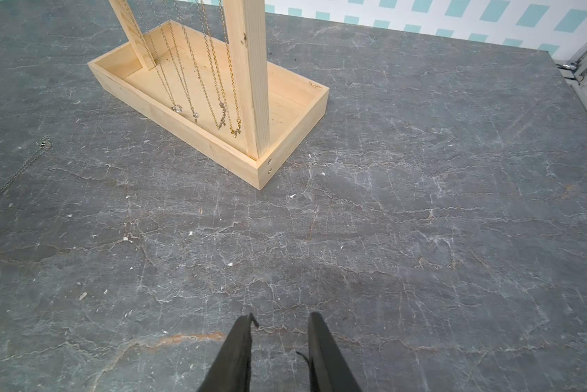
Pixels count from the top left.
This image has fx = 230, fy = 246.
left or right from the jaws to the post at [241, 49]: left
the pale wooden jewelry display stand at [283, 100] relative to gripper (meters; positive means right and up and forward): (0.003, 0.059, 0.309)
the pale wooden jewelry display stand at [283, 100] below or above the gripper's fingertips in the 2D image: above
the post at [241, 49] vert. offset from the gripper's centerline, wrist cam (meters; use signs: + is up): 0.104
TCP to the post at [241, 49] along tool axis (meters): 0.131
